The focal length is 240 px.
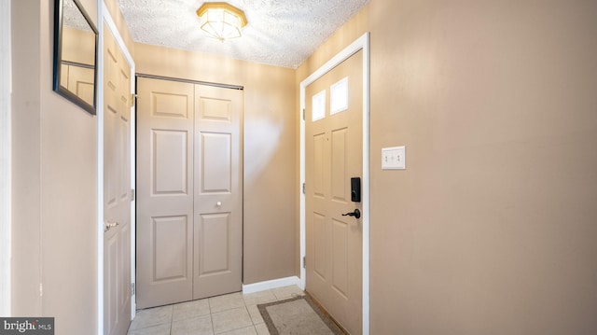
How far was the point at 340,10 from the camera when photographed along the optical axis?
1.73 metres

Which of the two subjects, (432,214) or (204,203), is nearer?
(432,214)

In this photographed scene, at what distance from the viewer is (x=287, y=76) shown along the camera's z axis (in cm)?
269

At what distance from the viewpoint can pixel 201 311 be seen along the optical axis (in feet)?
7.07

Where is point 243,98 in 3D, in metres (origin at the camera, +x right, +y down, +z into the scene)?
(-0.57, -0.72, 2.51)

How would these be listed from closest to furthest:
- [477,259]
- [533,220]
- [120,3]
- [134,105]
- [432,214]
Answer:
[533,220] → [477,259] → [432,214] → [120,3] → [134,105]

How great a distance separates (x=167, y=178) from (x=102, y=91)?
3.55 ft

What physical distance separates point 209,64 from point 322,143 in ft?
4.47

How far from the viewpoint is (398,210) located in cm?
142

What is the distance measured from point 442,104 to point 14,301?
174 centimetres

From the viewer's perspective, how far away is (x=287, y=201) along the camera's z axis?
267 centimetres

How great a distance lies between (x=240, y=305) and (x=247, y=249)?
504mm

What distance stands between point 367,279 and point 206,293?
5.29 ft

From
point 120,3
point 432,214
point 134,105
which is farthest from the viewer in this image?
point 134,105

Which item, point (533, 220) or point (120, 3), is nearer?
point (533, 220)

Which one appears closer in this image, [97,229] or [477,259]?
[477,259]

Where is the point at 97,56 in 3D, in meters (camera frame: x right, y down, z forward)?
(-1.05, -0.58, 1.26)

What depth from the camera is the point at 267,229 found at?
258 cm

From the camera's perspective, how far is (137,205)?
2148 mm

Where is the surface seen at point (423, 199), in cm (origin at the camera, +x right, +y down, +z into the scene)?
(65, 17, 126)

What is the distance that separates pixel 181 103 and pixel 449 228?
2.33m

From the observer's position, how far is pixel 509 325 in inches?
35.9

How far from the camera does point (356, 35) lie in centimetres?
178
